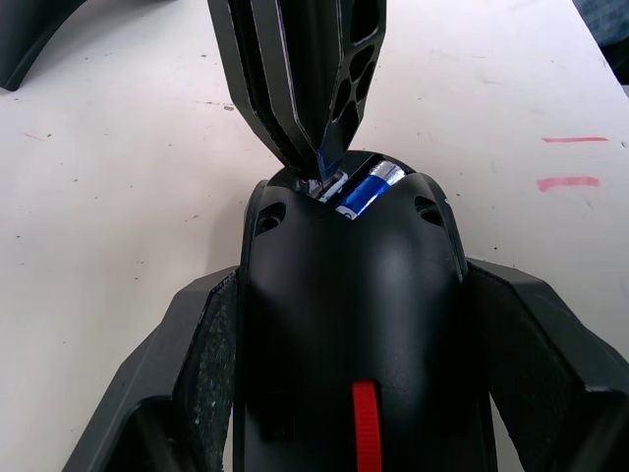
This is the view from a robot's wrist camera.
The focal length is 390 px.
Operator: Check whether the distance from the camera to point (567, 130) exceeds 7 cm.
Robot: yes
